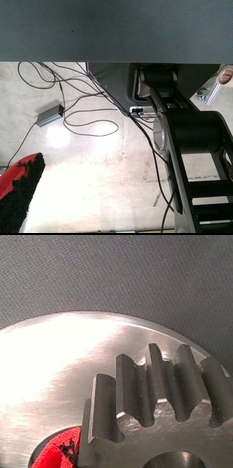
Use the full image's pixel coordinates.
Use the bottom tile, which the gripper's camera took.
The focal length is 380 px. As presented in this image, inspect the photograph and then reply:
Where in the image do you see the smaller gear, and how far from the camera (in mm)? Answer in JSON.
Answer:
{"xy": [168, 447], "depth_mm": 79}

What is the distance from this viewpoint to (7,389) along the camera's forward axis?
14.0 centimetres

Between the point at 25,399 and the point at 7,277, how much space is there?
4.4 cm

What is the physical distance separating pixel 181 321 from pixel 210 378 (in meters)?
0.051

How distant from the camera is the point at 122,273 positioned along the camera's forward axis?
12.8cm

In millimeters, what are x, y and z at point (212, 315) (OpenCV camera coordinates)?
(35, -13, 135)

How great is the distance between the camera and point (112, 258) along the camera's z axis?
0.412ft

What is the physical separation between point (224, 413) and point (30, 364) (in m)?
0.079

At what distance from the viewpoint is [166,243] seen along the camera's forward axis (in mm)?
123

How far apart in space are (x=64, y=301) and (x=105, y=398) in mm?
54

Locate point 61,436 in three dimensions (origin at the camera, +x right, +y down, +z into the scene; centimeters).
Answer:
(-1.2, 1.9, 8.6)

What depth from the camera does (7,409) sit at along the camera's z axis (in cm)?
14.3

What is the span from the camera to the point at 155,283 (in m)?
0.129

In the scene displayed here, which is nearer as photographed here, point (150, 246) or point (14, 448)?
point (150, 246)

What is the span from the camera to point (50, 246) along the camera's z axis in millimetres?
124

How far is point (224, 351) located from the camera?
141mm
